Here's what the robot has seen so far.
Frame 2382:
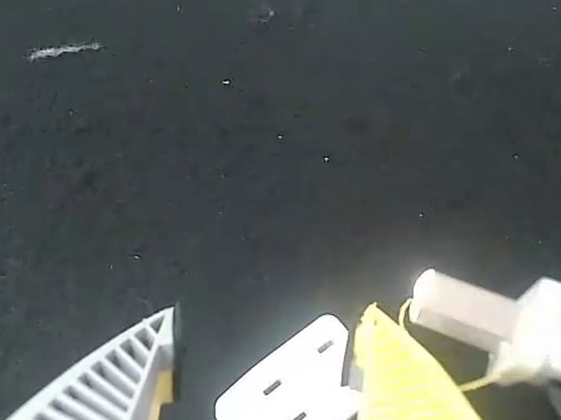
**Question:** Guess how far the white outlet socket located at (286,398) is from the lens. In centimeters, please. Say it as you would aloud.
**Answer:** Seventeen centimetres

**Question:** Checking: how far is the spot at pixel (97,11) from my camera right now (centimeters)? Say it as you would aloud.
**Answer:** Thirty centimetres

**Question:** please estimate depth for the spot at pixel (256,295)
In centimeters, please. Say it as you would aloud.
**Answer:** Twenty-one centimetres

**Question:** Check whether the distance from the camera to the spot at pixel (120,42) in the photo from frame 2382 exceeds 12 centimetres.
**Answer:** Yes

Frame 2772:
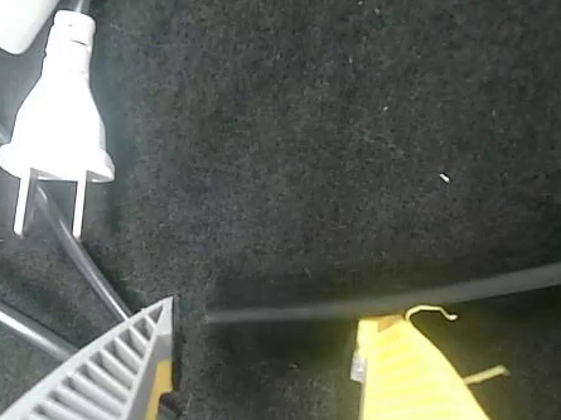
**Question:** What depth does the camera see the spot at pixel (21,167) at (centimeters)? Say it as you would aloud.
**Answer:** Twelve centimetres

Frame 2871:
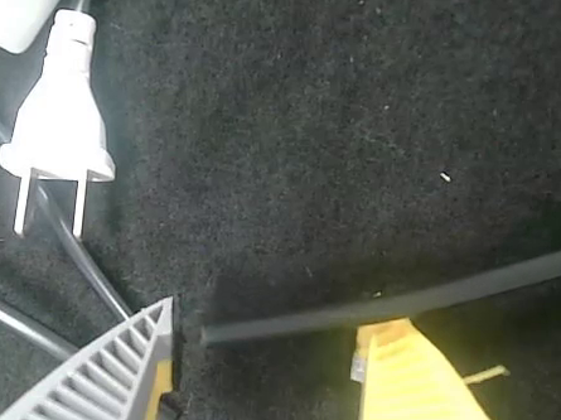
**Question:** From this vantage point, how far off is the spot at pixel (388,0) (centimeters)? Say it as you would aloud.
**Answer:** Thirteen centimetres

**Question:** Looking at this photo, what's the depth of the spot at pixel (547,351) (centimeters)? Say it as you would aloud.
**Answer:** Twelve centimetres

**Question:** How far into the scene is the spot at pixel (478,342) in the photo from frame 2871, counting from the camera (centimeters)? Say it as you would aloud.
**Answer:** Twelve centimetres

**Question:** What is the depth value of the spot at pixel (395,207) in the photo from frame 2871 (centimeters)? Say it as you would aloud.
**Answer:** Thirteen centimetres

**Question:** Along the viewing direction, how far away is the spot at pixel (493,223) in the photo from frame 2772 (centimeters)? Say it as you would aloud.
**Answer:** Thirteen centimetres

